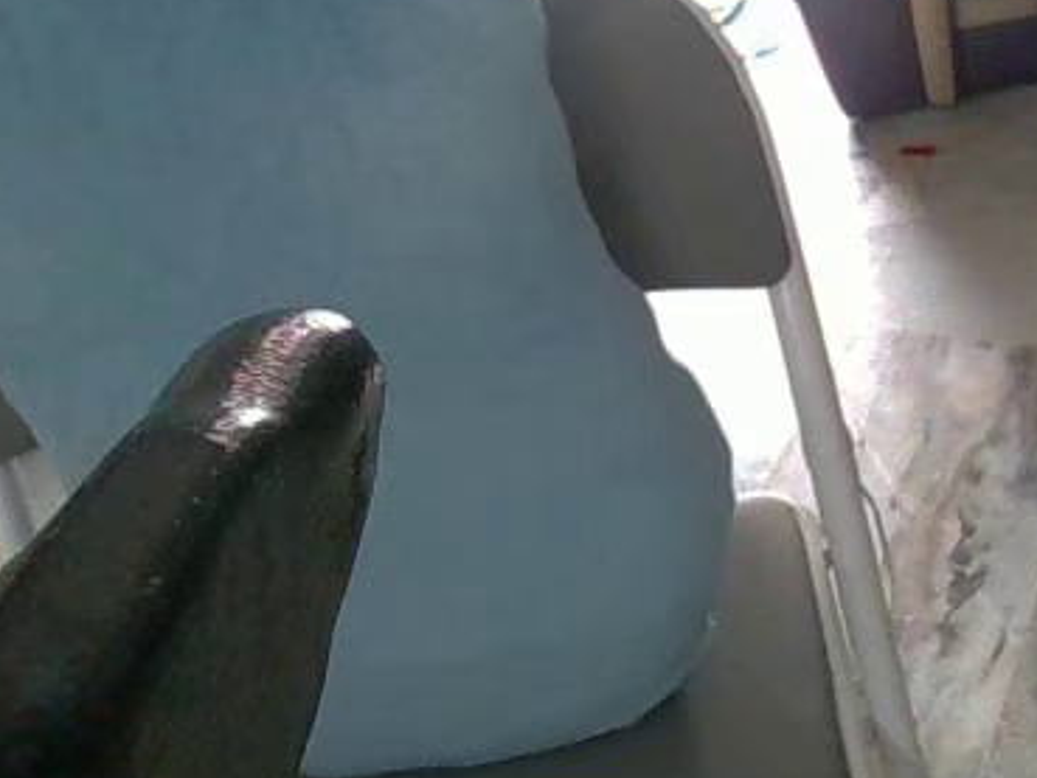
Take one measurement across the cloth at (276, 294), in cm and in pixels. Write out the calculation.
Actual size ≈ 25.7 cm
Edge pixels: (14, 405), (576, 168)
Size in pixels = √((576 − 14)² + (405 − 168)²) = 610 px
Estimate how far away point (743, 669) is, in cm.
53.1
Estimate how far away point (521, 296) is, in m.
0.442
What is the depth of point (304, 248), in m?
0.443
